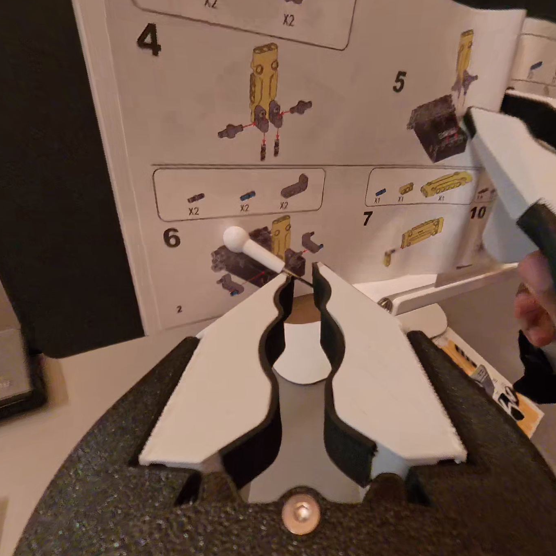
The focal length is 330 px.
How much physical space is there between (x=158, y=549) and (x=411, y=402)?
0.180 ft

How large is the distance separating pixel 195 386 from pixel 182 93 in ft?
0.287

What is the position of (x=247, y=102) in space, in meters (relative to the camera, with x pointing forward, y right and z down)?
(0.117, -0.010, -0.058)

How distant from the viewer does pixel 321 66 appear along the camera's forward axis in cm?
12.2

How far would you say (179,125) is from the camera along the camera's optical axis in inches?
4.40

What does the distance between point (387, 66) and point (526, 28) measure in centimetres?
8.2

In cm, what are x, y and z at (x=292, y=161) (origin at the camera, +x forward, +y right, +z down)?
(13.3, 0.6, -4.4)

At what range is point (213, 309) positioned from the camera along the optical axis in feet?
0.469

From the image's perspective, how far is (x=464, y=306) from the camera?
39.9 cm

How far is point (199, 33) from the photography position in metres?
0.104

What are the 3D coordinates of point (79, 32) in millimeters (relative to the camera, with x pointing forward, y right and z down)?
(94, -50, -62)

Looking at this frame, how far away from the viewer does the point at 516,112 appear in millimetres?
162

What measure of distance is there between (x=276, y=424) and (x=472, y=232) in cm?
18.7

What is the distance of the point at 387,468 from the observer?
0.060 m

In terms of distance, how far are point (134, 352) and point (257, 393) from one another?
0.773ft

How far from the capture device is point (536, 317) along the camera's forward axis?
0.559 feet

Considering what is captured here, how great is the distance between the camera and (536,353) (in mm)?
188
